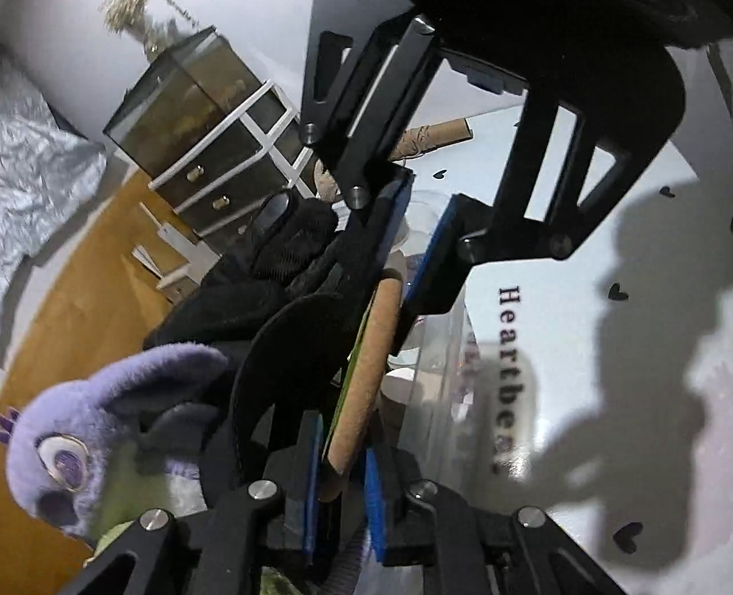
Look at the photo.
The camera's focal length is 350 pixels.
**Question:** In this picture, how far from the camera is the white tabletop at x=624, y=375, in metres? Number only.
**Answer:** 0.270

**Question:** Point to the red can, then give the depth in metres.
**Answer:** not visible

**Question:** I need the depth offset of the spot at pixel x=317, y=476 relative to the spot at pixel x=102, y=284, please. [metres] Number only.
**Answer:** -0.675

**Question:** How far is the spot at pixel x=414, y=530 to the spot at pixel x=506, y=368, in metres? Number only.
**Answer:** 0.308

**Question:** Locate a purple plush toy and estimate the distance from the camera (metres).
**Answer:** x=69, y=433, 0.141 meters

